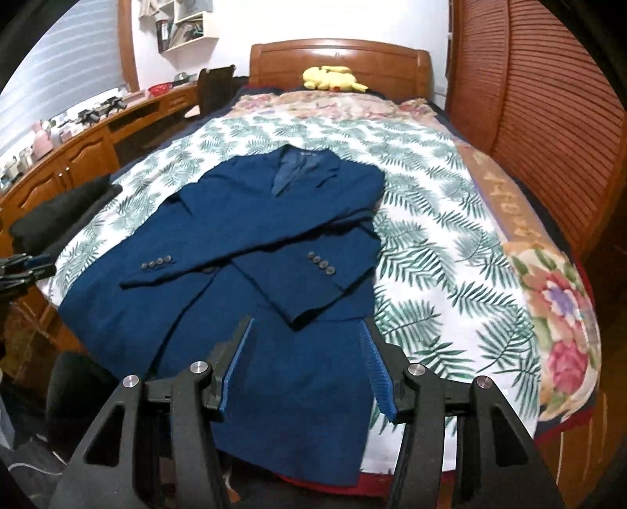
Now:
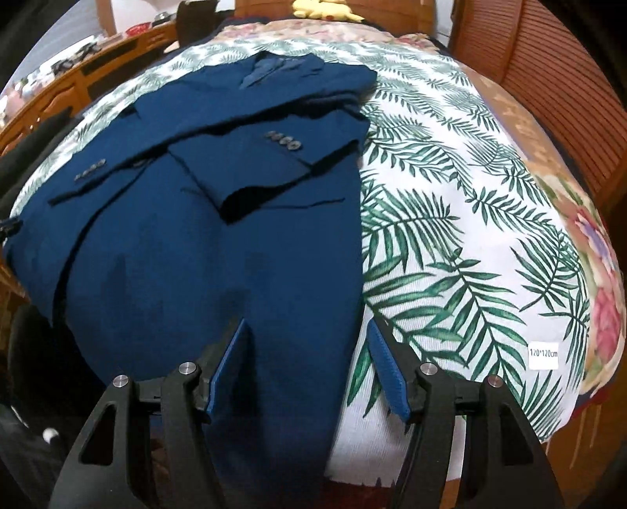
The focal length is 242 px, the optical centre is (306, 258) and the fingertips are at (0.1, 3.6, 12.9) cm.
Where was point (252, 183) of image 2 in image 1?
[309, 306]
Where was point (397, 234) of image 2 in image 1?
[397, 336]
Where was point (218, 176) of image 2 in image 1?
[286, 299]
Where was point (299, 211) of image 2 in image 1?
[336, 324]
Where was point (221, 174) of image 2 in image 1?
[287, 297]
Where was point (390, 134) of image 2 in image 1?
[395, 243]
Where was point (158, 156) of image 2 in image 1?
[223, 265]
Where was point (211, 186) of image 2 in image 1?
[282, 307]
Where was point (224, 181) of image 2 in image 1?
[291, 304]
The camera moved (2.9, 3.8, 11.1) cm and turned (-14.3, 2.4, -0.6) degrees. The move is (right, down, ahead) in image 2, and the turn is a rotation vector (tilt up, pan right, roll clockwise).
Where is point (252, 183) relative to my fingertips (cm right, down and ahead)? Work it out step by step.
Match in image 1: (309, 306)
Lens distortion: too large to triangulate
Depth ~ 15.8 cm
Right of the camera ~ -3.8 cm
Down from the camera ~ -5.2 cm
Offset = (right, down, depth) - fingertips = (-3.8, -5.2, 15.8) - (0.1, 3.6, 12.9) = (-3.9, -8.8, 2.9) cm
Would closing now pinch that exact spot? no
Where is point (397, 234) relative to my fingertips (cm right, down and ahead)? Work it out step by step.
Match in image 1: (397, 336)
Lens distortion: too large to triangulate
Depth ~ 14.4 cm
Right of the camera ~ 5.8 cm
Down from the camera ~ -1.5 cm
Offset = (right, down, depth) - fingertips = (5.8, -1.5, 14.4) - (0.1, 3.6, 12.9) = (5.7, -5.1, 1.5) cm
Would closing now pinch that exact spot? no
